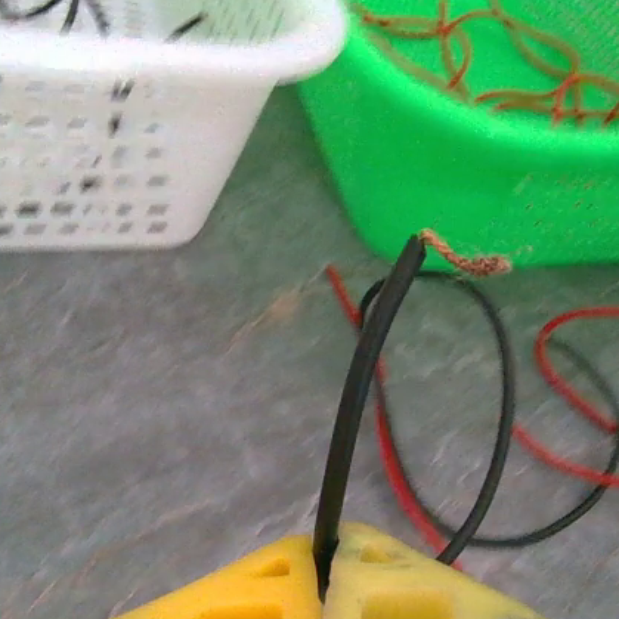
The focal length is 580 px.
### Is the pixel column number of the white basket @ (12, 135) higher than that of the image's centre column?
no

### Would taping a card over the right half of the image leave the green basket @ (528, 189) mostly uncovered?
no

